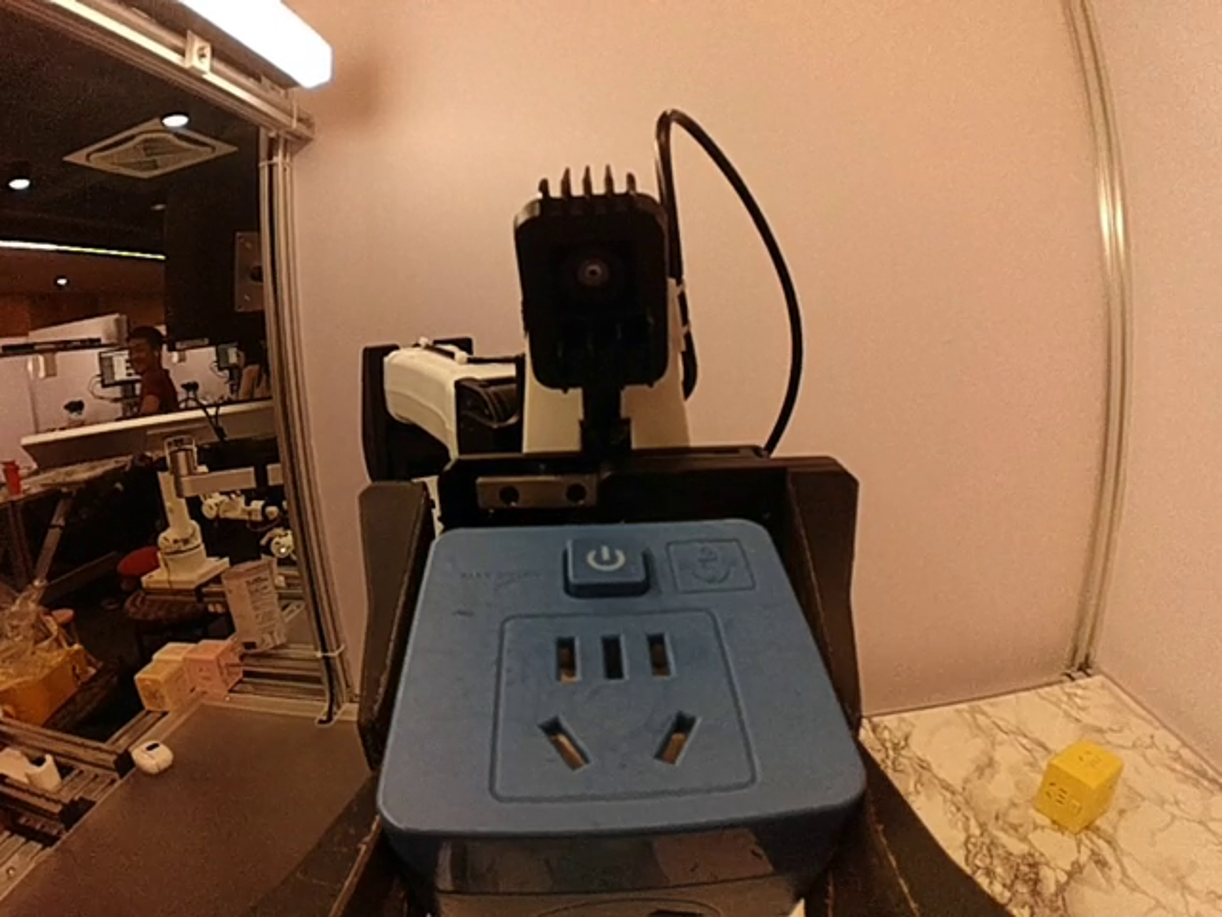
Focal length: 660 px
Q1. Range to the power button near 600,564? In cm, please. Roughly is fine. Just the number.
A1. 10

